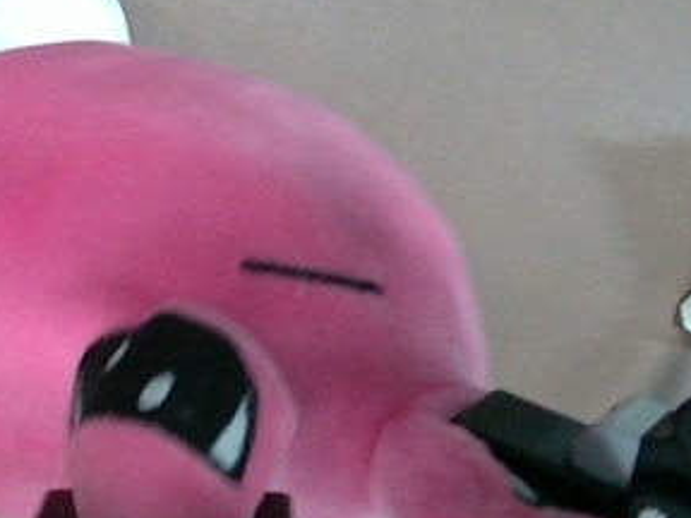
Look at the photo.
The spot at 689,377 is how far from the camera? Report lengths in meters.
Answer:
0.930
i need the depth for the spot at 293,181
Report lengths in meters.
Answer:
0.203
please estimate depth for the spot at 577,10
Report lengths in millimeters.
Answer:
698
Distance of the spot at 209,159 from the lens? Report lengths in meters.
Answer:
0.195
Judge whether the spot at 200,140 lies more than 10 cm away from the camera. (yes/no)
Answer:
Yes
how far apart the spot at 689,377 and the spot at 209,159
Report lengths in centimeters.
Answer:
82.5
